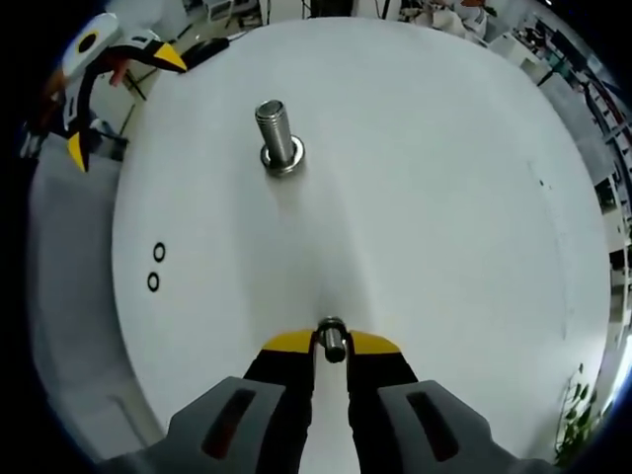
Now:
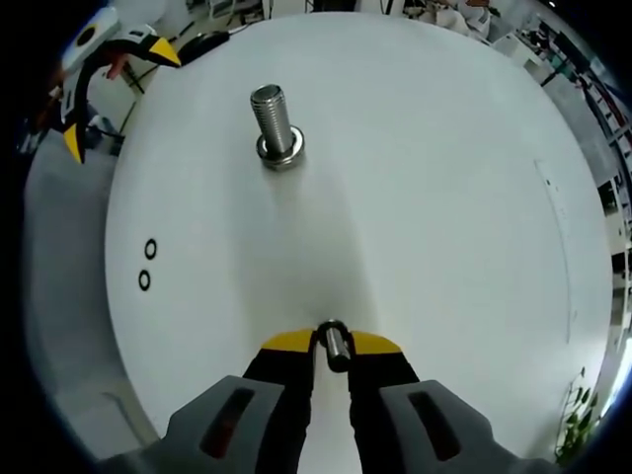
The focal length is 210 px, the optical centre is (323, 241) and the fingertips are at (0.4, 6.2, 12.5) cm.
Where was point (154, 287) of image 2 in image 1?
[163, 288]
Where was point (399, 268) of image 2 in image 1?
[394, 270]
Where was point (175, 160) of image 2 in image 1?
[181, 166]
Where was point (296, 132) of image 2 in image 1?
[297, 142]
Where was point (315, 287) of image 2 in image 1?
[315, 290]
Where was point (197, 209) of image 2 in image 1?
[203, 214]
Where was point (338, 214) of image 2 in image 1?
[336, 219]
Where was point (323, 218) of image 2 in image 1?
[322, 223]
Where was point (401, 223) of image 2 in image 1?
[396, 227]
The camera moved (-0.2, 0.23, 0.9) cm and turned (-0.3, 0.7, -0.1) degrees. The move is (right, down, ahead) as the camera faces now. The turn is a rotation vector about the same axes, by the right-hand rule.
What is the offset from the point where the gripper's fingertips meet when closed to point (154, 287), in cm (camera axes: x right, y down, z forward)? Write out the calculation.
Same point in image 1: (163, 288)
Lens distortion: too large to triangulate
Depth ≈ 13.6 cm
Right of the camera ≈ -14.7 cm
Down from the camera ≈ 4.0 cm
From the fingertips = (right, down, depth) - fingertips = (-14.7, 4.0, 13.6) - (0.4, 6.2, 12.5) = (-15.1, -2.2, 1.1) cm
If I closed now, would that point be between the fingertips? no
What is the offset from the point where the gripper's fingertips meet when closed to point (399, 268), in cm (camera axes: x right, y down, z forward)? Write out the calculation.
Same point in image 1: (394, 270)
Lens distortion: small
Corrected for the turn = (394, 270) rotated by (0.3, -0.7, 0.1) degrees = (391, 269)
Disparity in x = 391 - 399 = -8 px, too small to triangulate
Depth ≈ 14.0 cm
Right of the camera ≈ 5.3 cm
Down from the camera ≈ 1.9 cm
From the fingertips = (right, down, depth) - fingertips = (5.3, 1.9, 14.0) - (0.4, 6.2, 12.5) = (4.9, -4.3, 1.5) cm
If I closed now, would that point be between the fingertips? no
